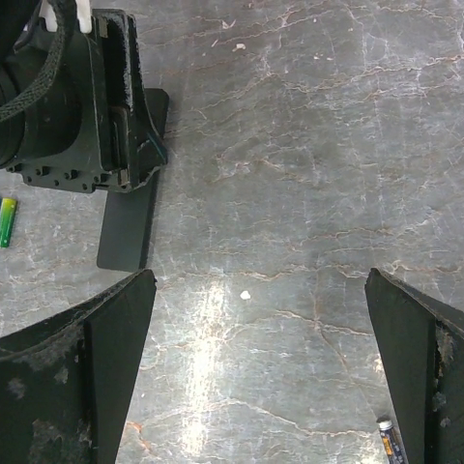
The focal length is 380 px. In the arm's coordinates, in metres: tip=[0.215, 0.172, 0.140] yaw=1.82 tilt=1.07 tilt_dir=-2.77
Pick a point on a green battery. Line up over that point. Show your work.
Green battery: pixel (9, 205)
Where the gripper would land: (298, 287)
Offset right in the image ≈ -0.249 m
Offset up in the image ≈ 0.074 m
Image right, in the arm's axes = (cos(yaw), sin(yaw)) = (cos(1.82), sin(1.82)) = (-0.247, 0.969)
Image up, in the arm's axes = (-sin(yaw), cos(yaw)) = (-0.969, -0.247)
Move = offset right × image right + offset up × image up = -0.249 × (-0.247, 0.969) + 0.074 × (-0.969, -0.247) = (-0.010, -0.260) m
Target = tip + move = (0.215, 0.172) + (-0.010, -0.260) = (0.205, -0.088) m
Distance to move = √((-0.010)² + (-0.260)²) = 0.260 m
Lined up before the move (within 0.02 m)? 0.260 ≥ 0.02, so no
